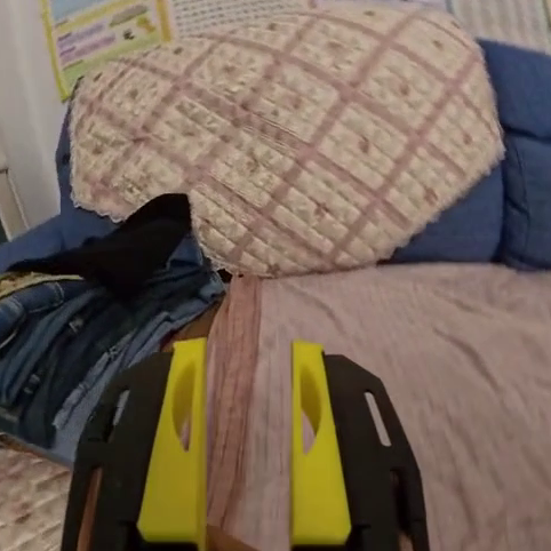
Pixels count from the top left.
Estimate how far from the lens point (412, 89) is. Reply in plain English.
The estimated depth of point (412, 89) from the camera is 0.810 metres.
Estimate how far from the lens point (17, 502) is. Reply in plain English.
The estimated depth of point (17, 502) from the camera is 0.373 metres.
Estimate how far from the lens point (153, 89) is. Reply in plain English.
The estimated depth of point (153, 89) from the camera is 0.884 metres.
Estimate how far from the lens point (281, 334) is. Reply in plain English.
The estimated depth of point (281, 334) from the camera is 0.738 metres.
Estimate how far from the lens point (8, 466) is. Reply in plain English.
The estimated depth of point (8, 466) from the camera is 0.439 metres.
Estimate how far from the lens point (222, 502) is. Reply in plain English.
The estimated depth of point (222, 502) from the camera is 0.396 metres.
